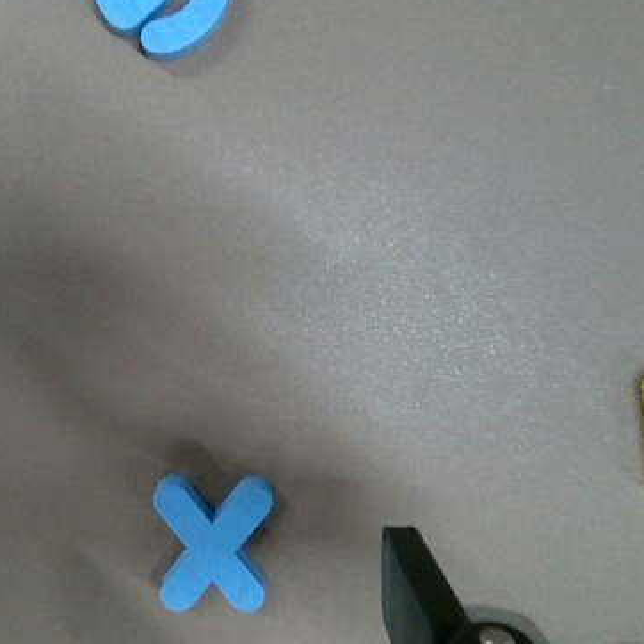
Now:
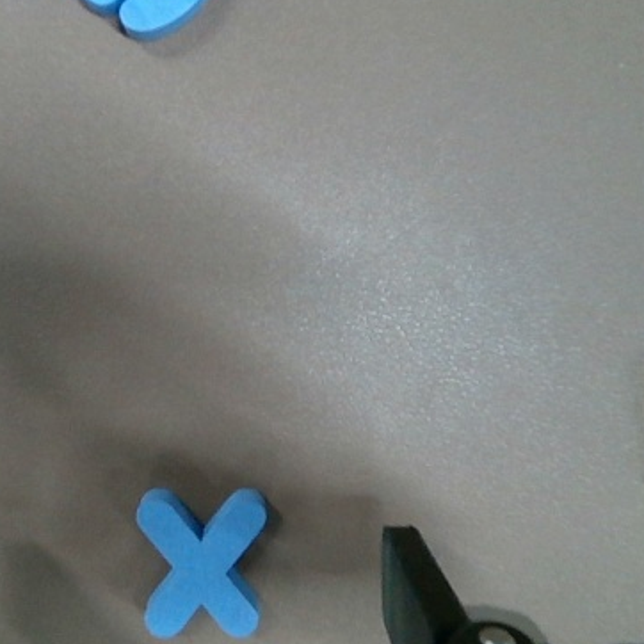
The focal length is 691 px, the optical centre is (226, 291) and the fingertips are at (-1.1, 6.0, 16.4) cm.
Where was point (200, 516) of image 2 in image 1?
[211, 501]
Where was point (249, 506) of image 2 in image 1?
[257, 491]
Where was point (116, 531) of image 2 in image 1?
[133, 513]
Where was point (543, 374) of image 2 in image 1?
[530, 372]
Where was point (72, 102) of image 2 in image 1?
[95, 117]
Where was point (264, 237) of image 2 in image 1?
[272, 244]
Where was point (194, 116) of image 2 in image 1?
[209, 131]
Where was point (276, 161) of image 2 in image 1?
[284, 173]
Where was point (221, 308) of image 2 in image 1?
[232, 309]
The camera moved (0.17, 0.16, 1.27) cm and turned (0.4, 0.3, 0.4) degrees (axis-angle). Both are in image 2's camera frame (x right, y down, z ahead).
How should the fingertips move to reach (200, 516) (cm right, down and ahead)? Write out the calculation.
In image 1: (211, 501)
Lens distortion: small
Without the rotation = (211, 501) rotated by (-0.4, -0.3, -0.4) degrees = (209, 506)
Shift in y = 506 − 516 = -10 px
Pixels from centre = 506 − 291 = 215 px
Depth = (focal length × move down − pixels from centre × move ahead) ÷ shift = (691 × 0.16 − 215 × 1.27) ÷ (-10) = (110.56 − 273.05) ÷ (-10) = -162.49 ÷ (-10) = 16.2 cm
Right of the camera = (x − centre x) × depth ÷ focal length = (200 − 226) × 16.2 ÷ 691 = -0.6 cm
Down from the camera = (y − centre y) × depth ÷ focal length = (516 − 291) × 16.2 ÷ 691 = 5.3 cm
From the fingertips = (right, down, depth) − fingertips = (-0.6, 5.3, 16.2) − (-1.1, 6.0, 16.4) = (0.5, -0.7, -0.2) cm
Is that point where the fingertips would close? yes
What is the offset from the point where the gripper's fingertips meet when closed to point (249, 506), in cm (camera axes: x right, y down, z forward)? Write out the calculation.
In image 1: (257, 491)
Lens distortion: small
Without the rotation = (257, 491) rotated by (-0.4, -0.3, -0.4) degrees = (255, 496)
Shift in y = 496 − 506 = -10 px
Pixels from centre = 496 − 291 = 205 px
Depth = (focal length × move down − pixels from centre × move ahead) ÷ shift = (691 × 0.16 − 205 × 1.27) ÷ (-10) = (110.56 − 260.35) ÷ (-10) = -149.79 ÷ (-10) = 15.0 cm
Right of the camera = (x − centre x) × depth ÷ focal length = (249 − 226) × 15.0 ÷ 691 = 0.5 cm
Down from the camera = (y − centre y) × depth ÷ focal length = (506 − 291) × 15.0 ÷ 691 = 4.7 cm
From the fingertips = (right, down, depth) − fingertips = (0.5, 4.7, 15.0) − (-1.1, 6.0, 16.4) = (1.6, -1.3, -1.4) cm
Is that point where the fingertips would close? maybe
